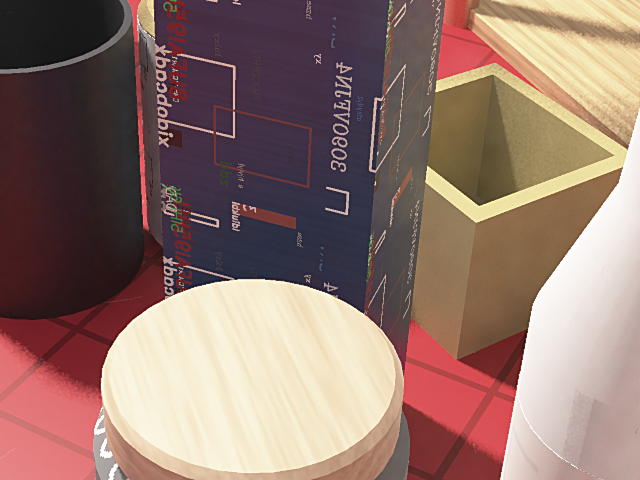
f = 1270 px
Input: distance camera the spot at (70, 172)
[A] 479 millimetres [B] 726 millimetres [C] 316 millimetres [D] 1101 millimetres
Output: A
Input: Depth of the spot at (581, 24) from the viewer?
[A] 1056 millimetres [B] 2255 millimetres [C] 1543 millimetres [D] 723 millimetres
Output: D
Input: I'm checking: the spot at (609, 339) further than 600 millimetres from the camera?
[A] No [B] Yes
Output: A
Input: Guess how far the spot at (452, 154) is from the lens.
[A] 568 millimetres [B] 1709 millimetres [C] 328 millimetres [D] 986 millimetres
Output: A
